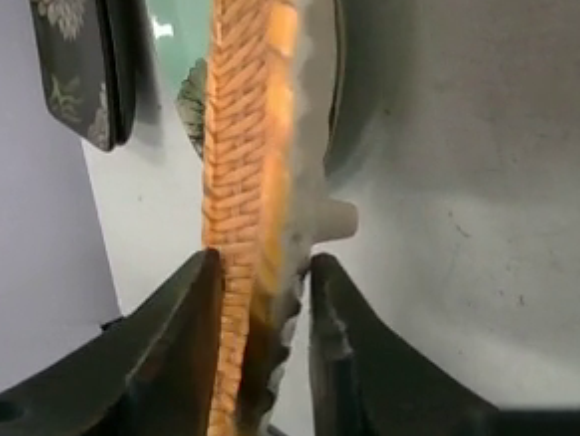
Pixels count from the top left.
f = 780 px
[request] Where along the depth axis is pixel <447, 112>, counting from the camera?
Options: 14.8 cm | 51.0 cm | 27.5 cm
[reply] 27.5 cm
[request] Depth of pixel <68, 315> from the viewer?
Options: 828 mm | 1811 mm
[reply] 828 mm
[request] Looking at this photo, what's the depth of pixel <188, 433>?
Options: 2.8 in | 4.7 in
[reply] 4.7 in
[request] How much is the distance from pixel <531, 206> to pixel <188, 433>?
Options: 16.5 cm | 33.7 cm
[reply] 16.5 cm
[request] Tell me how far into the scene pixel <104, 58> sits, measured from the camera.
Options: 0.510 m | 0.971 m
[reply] 0.510 m
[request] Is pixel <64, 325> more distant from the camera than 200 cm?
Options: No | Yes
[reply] No
